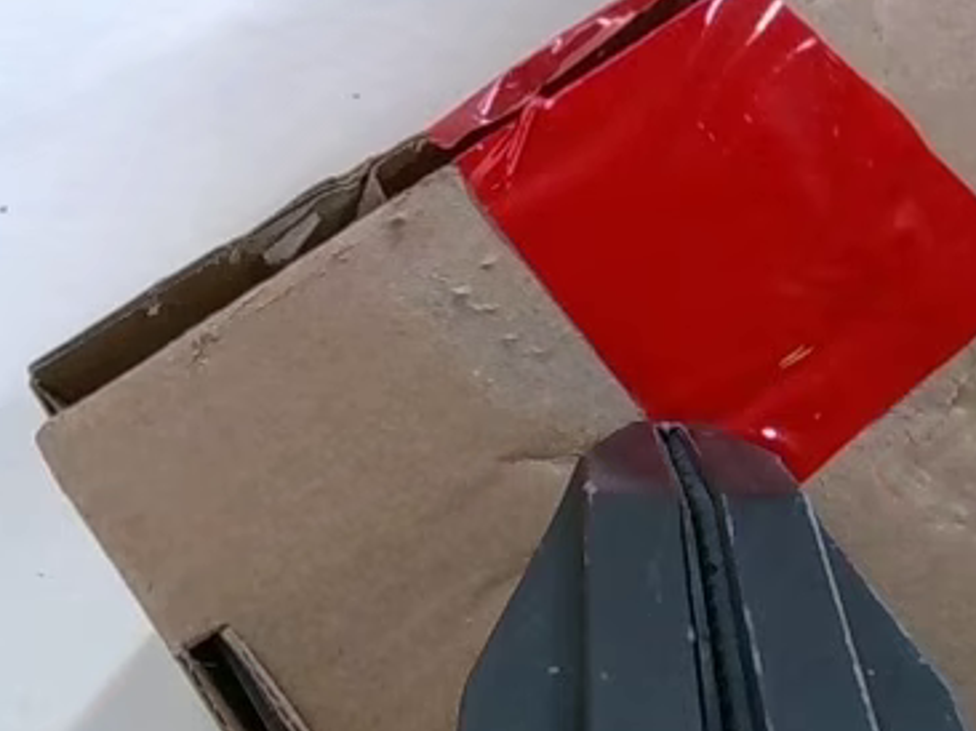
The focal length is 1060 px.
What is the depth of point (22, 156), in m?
0.17
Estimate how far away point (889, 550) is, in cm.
10.6
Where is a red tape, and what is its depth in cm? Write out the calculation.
Pixel: (756, 217)
Opposite edges: (615, 59), (896, 401)
Span in the image = √((896 − 615)² + (401 − 59)²) = 443 px
True span ≈ 5.1 cm
Distance from the camera = focal length × true span / span in the image = 1060 × 5.1 / 443 = 12.2 cm
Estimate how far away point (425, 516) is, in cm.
10.2
